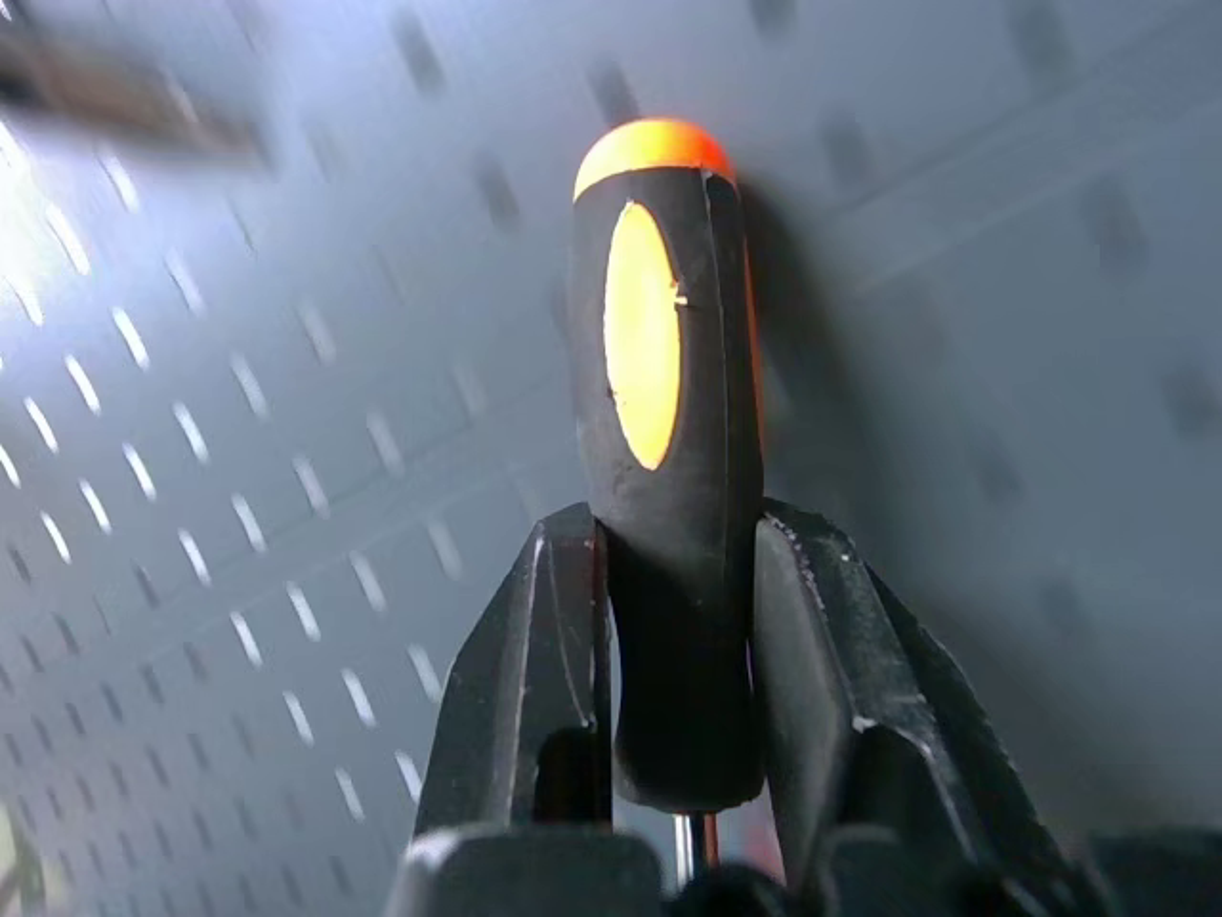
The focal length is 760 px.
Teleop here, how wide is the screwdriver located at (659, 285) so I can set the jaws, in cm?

2.0

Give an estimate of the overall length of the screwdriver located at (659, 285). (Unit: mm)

91

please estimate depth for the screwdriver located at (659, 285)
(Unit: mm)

86

